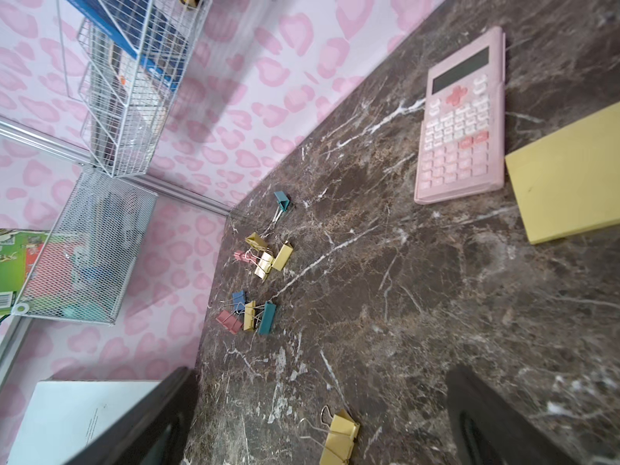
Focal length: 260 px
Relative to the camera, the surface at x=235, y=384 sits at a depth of 52.4 centimetres.
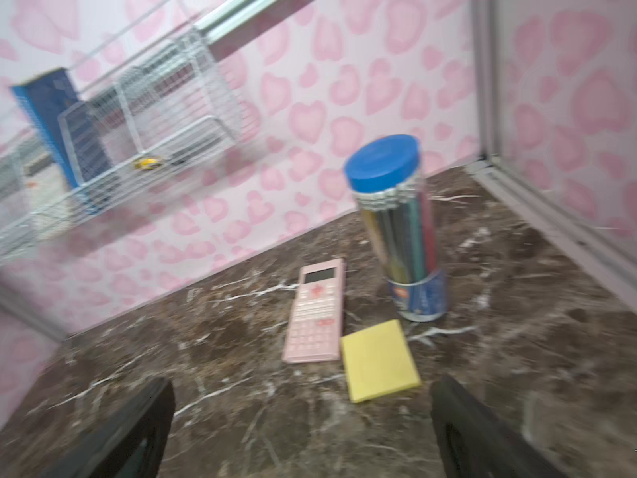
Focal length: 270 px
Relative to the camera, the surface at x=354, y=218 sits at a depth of 54.8 centimetres.
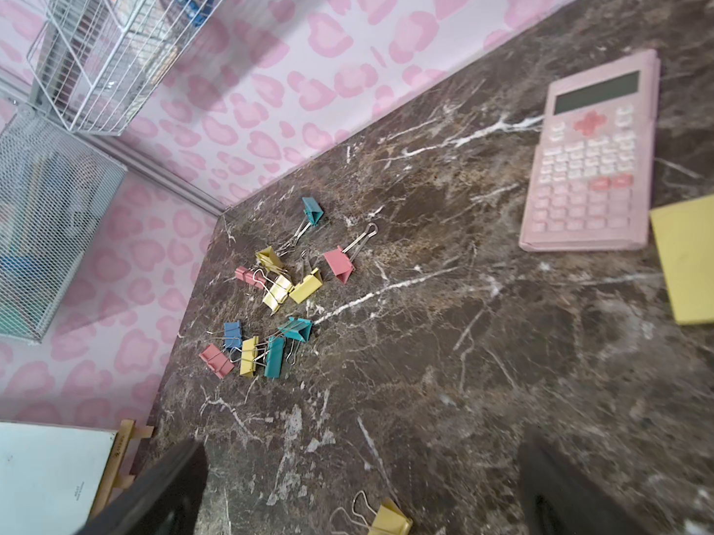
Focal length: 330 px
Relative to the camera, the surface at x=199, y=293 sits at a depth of 75.1 centimetres.
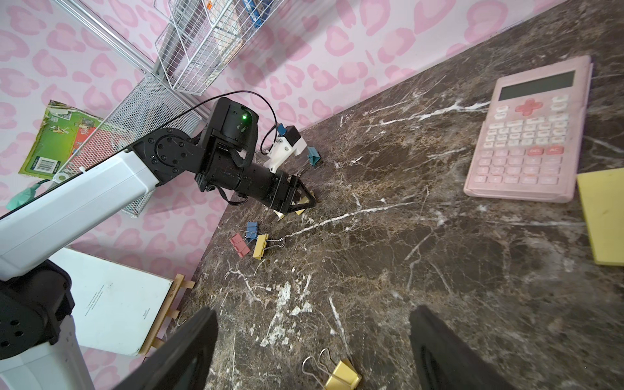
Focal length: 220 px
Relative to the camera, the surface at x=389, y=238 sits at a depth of 30.2 centimetres.
